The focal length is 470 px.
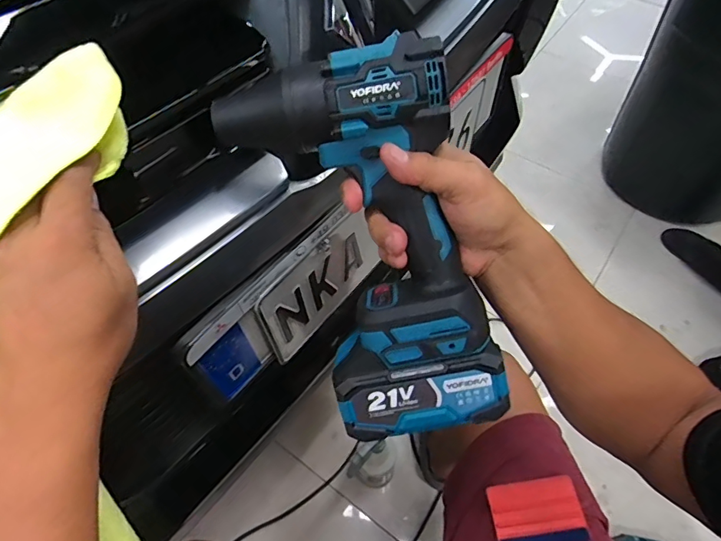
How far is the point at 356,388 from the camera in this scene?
1.056 feet

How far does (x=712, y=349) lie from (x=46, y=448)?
1413 mm

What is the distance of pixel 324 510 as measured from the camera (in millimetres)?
1007

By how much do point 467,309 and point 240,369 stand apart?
23.7 cm

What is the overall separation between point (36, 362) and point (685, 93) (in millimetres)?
1293

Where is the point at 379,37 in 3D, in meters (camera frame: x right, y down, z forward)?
(0.016, -0.202, 0.406)

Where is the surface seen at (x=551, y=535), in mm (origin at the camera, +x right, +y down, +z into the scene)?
(215, 299, 528)

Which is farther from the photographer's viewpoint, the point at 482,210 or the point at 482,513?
the point at 482,513

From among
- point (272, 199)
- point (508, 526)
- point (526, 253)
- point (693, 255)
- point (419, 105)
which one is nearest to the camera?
point (419, 105)

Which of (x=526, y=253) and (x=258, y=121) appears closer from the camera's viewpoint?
(x=258, y=121)

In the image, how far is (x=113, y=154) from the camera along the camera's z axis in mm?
276

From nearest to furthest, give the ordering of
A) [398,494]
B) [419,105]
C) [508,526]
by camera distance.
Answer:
[419,105], [508,526], [398,494]

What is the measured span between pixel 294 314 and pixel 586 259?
1095mm

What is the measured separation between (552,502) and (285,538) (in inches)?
24.97

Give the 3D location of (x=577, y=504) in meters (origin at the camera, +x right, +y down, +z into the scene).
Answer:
(0.249, 0.269, 0.538)

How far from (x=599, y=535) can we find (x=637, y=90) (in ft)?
3.37

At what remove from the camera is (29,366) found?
21.9 centimetres

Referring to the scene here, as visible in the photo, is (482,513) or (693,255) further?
(693,255)

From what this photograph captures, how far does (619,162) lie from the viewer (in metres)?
1.37

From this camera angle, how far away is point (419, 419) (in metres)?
0.32

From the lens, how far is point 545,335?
14.00 inches

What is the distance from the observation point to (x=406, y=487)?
102.1 centimetres

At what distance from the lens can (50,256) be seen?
22.1cm
